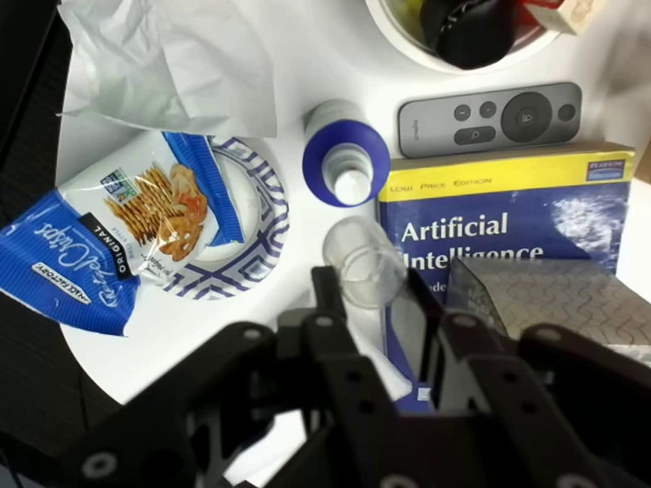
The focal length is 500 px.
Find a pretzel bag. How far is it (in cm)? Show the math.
Pixel: (126, 222)
Opposite edges: (28, 306), (215, 163)
Apparent size = sqrt((215 - 28)^2 + (306 - 163)^2) = 235 px
Real size: about 17.7 cm
Depth = focal length * real size / apparent size = 500 * 17.7 / 235 = 37.7 cm
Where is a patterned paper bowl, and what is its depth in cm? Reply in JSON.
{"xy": [217, 276], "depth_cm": 44.8}
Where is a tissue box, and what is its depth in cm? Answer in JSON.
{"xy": [563, 292], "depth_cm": 33.1}
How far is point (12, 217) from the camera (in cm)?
130.8
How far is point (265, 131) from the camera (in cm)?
37.6
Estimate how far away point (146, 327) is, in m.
0.490
